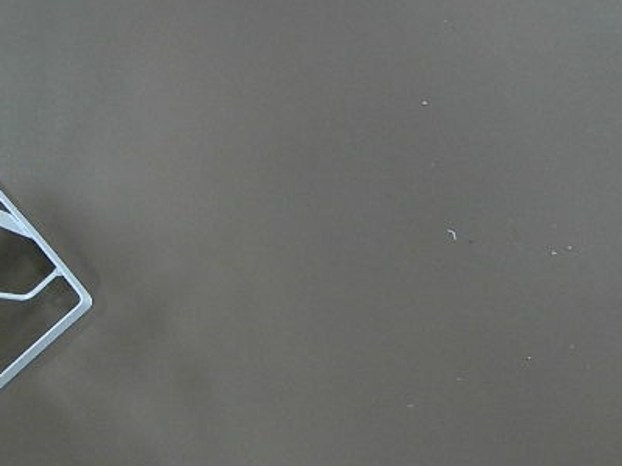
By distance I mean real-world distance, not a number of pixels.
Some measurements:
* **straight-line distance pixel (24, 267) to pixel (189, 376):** 12.7 cm
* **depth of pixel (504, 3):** 46.3 cm
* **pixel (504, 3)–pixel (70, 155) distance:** 29.8 cm
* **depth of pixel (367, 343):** 43.0 cm
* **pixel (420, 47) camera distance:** 46.4 cm
